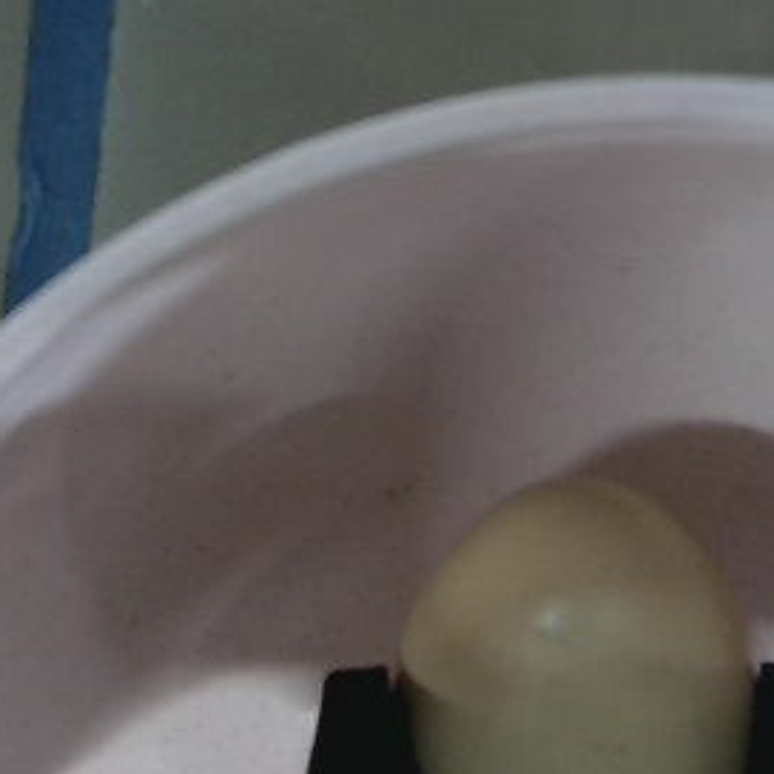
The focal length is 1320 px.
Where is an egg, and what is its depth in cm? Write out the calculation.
Pixel: (579, 658)
Edge pixels: (408, 718), (746, 718)
Size in pixels = 746 - 408 = 338 px
Actual size: about 3.7 cm
Distance = focal length * actual size / size in pixels = 1320 * 3.7 / 338 = 14.4 cm
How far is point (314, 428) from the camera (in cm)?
16.1
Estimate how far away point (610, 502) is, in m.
0.152
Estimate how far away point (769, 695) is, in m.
0.145
